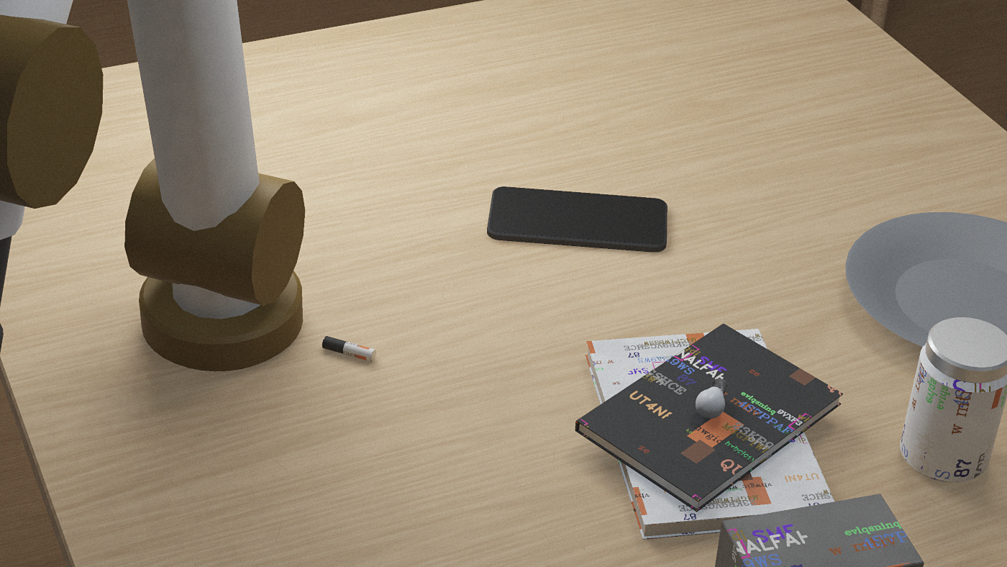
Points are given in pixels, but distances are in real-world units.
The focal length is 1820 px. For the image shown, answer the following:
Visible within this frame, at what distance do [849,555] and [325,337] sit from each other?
18.88 inches

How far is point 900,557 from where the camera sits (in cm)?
121.9

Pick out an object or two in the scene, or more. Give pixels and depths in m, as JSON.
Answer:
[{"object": "jar", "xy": [957, 400], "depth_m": 1.333}, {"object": "bulb", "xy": [712, 399], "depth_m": 1.381}]

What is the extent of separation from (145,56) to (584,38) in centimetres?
71.3

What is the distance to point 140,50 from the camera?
1.302 m

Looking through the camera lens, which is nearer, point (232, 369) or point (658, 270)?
point (232, 369)

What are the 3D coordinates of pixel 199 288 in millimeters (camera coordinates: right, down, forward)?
(-241, 4, 1440)

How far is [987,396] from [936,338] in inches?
2.18

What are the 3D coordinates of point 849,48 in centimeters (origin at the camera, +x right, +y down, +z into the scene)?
(36.5, -24.8, 192.3)

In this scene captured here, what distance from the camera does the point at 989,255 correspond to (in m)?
1.616

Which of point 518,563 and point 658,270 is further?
point 658,270

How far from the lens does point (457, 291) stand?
1556 millimetres

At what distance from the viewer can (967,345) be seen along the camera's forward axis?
4.388ft

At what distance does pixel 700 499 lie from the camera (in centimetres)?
132.3

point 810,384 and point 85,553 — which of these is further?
point 810,384

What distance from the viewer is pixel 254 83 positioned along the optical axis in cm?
181.9

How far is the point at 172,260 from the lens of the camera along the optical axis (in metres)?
1.415

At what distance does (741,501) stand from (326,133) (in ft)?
2.026
